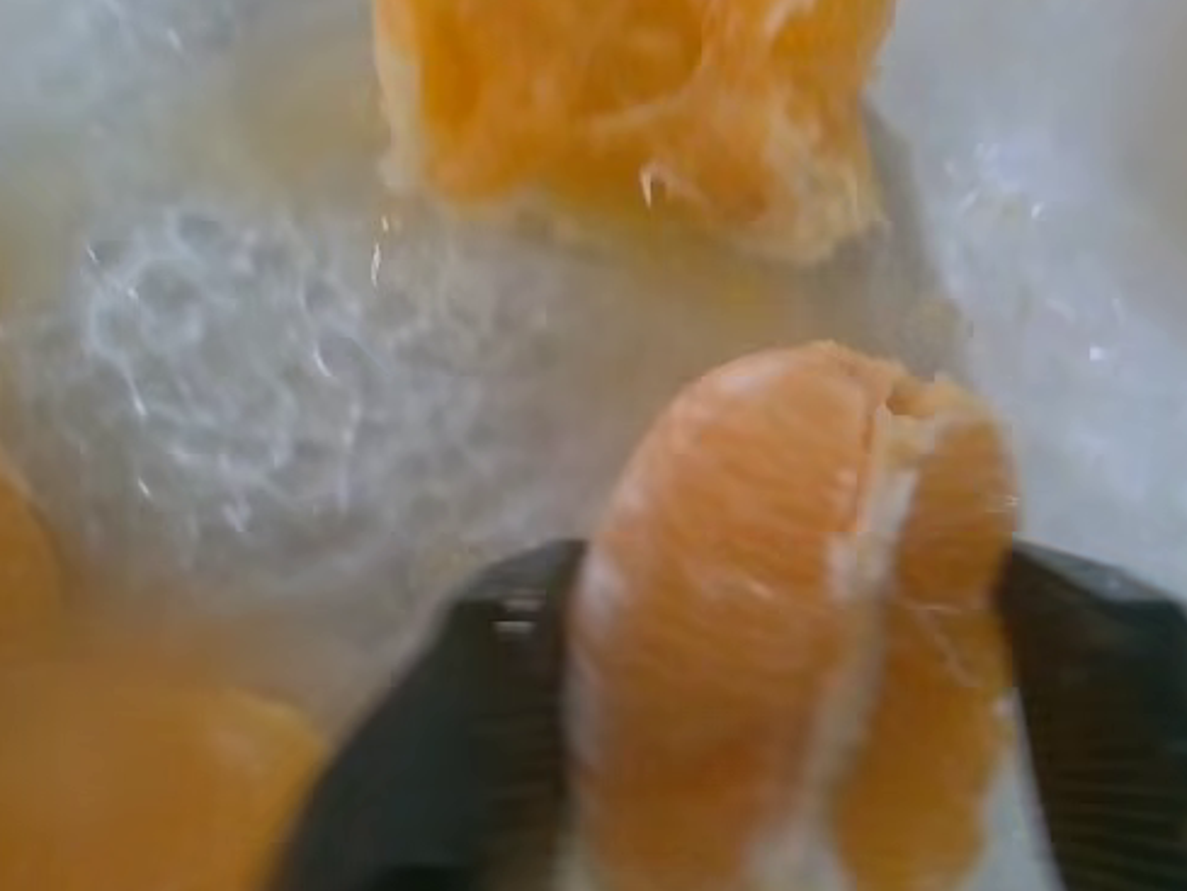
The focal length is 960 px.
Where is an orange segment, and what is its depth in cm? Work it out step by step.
Position in the image: (612, 61)
Endpoints: (382, 84), (862, 84)
Apparent span = 862 - 382 = 480 px
Real span ≈ 4.4 cm
Distance from the camera = focal length × real span / apparent span = 960 × 4.4 / 480 = 8.8 cm
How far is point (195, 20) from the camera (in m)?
0.097
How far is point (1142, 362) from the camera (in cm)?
12.0
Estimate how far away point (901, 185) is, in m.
0.112
